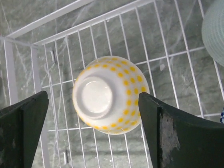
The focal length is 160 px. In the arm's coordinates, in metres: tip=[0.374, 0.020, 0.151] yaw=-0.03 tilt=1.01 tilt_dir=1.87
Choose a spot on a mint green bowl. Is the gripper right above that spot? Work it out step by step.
Mint green bowl: pixel (214, 28)
Where the gripper would land: (113, 91)
Error right in the image ≈ 0.107 m
Error up in the image ≈ 0.070 m
Image right, in the arm's axes = (cos(yaw), sin(yaw)) = (cos(-0.03), sin(-0.03)) = (1.000, -0.030)
Image up, in the arm's axes = (-sin(yaw), cos(yaw)) = (0.030, 1.000)
Move = error right × image right + error up × image up = 0.107 × (1.000, -0.030) + 0.070 × (0.030, 1.000) = (0.109, 0.067) m
Target = tip + move = (0.374, 0.020) + (0.109, 0.067) = (0.483, 0.087) m
Distance to move = √(0.109² + 0.067²) = 0.128 m
Lined up (within 0.02 m)? 0.128 ≥ 0.02, so no
